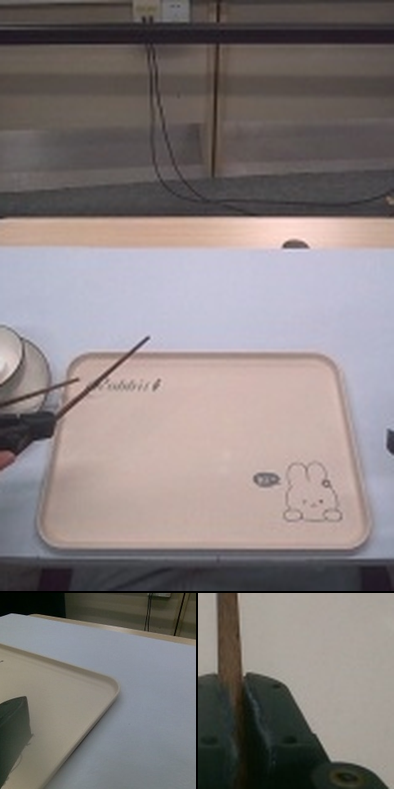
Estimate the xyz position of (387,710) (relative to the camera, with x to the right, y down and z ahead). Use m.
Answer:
(0.048, 0.011, 0.256)

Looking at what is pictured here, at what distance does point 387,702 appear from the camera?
0.851 feet

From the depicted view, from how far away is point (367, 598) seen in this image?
30.8 centimetres

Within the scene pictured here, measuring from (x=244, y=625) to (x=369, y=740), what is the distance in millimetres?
90

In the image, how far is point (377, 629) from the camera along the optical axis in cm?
29.4

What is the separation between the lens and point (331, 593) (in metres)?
0.294

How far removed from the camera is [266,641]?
24.4 centimetres

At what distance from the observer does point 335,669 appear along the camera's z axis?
0.256 meters

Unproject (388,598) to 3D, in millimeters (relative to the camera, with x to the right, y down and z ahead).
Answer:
(61, -64, 319)

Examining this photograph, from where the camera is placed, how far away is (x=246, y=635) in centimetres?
23.9

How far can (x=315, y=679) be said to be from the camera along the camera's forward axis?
245mm

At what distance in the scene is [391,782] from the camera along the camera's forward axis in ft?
0.752

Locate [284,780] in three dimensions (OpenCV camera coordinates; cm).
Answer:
(-0.2, 1.6, 7.9)
